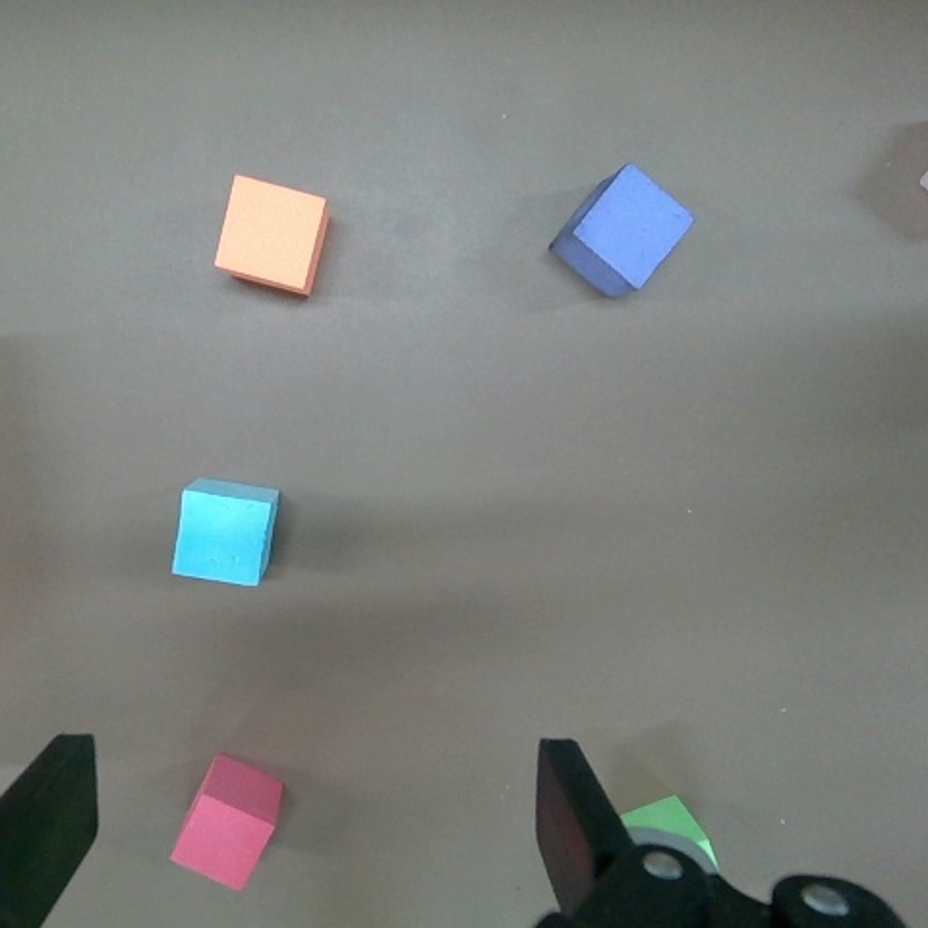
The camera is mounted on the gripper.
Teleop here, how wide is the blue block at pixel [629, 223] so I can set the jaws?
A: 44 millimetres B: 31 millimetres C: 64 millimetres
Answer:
C
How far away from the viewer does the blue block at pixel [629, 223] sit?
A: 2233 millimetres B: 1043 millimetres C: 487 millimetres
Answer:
C
